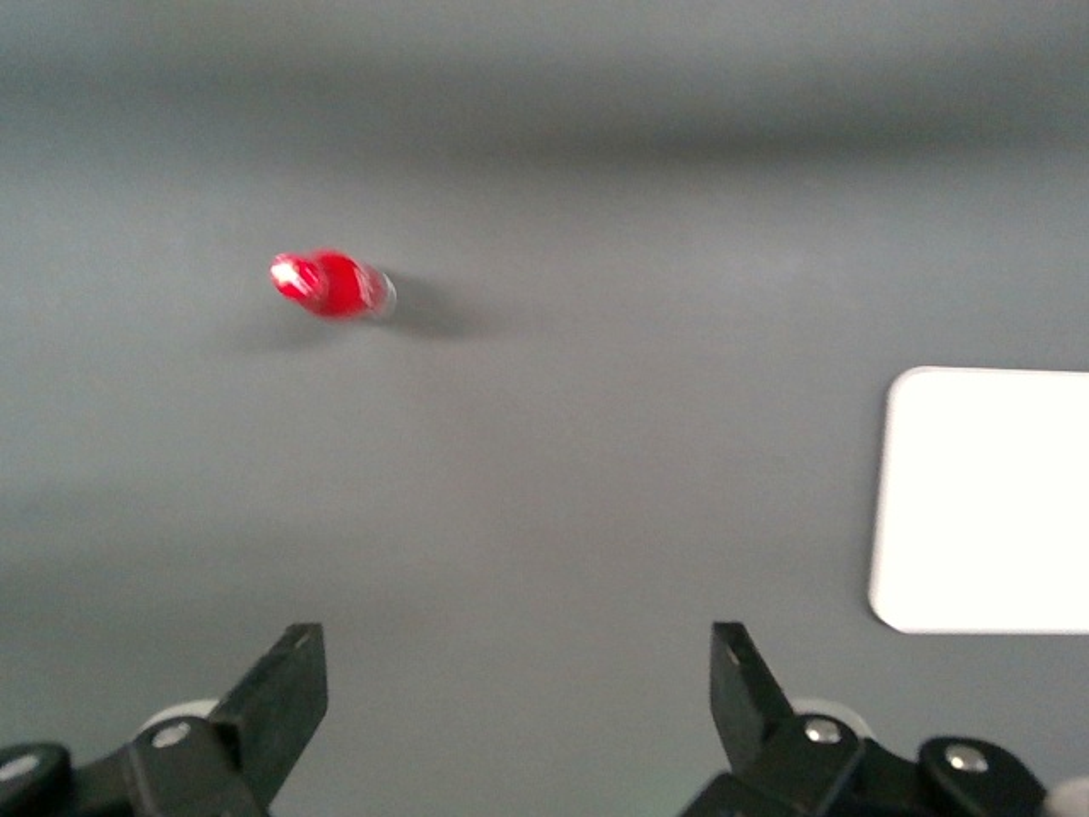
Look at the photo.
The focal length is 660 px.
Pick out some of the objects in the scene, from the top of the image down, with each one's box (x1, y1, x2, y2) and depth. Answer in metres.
- red bottle: [269, 249, 396, 318], 0.459 m
- white rectangular board: [869, 368, 1089, 633], 0.654 m

